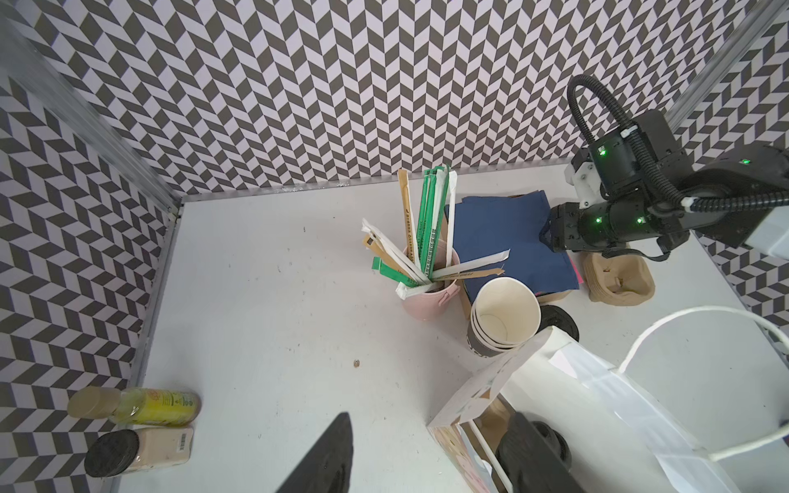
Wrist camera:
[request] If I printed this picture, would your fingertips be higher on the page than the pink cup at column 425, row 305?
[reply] no
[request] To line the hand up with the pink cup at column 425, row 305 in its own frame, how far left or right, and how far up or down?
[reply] right 16 mm and down 170 mm
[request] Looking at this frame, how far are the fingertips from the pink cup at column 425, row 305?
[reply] around 353 mm
